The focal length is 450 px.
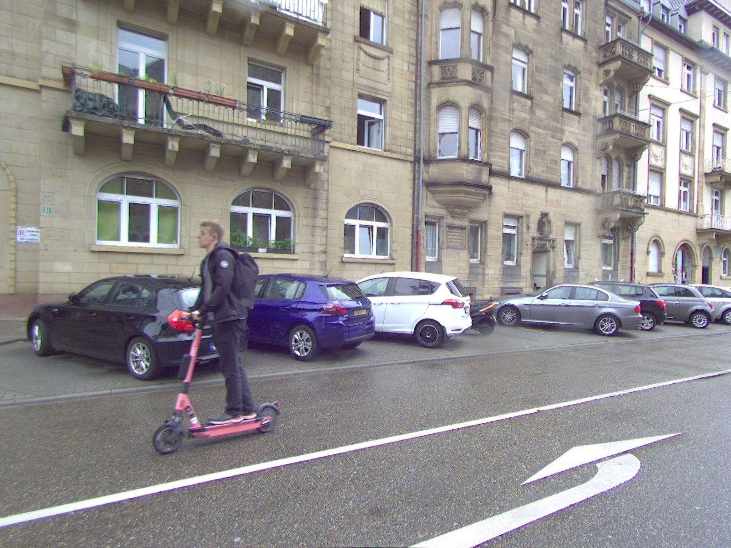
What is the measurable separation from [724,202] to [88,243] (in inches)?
1474

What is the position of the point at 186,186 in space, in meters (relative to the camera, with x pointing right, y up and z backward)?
(-4.89, 2.31, -12.46)

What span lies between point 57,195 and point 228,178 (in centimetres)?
410

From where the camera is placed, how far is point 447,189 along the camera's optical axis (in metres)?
17.1

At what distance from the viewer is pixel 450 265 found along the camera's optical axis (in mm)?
17904

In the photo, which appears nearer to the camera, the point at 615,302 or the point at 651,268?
the point at 615,302

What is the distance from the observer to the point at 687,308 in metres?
16.3

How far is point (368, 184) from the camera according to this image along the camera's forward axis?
15.9 meters

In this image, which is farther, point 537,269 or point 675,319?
point 537,269

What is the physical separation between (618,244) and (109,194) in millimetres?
23695

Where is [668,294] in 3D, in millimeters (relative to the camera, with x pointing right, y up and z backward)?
(11185, -734, -16376)

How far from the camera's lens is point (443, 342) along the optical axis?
9.99 meters

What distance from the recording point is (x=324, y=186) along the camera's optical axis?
47.8 ft

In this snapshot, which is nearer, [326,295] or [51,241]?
[326,295]

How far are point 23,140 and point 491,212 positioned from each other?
620 inches

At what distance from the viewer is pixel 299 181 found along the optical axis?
14114 millimetres

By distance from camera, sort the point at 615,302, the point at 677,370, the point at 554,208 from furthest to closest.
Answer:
the point at 554,208
the point at 615,302
the point at 677,370

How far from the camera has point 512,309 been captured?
1381 cm

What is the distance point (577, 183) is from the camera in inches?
868

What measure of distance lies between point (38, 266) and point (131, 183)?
7.00 meters

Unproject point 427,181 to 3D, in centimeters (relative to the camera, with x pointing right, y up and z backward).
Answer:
(238, 339, -1705)

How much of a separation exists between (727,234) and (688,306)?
18.1 metres

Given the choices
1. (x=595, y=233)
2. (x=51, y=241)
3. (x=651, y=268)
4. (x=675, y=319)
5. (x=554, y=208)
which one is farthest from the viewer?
(x=651, y=268)
